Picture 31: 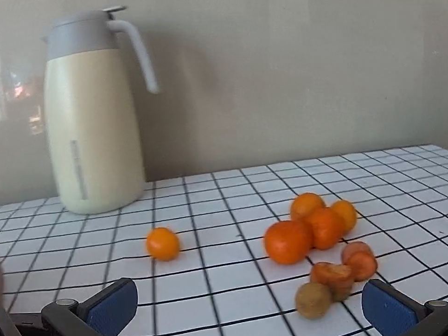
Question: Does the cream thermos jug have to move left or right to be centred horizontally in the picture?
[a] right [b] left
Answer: a

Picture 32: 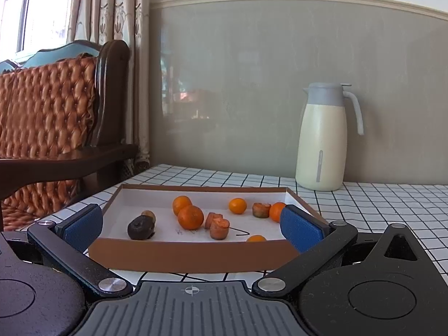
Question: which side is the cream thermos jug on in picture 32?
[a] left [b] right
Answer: b

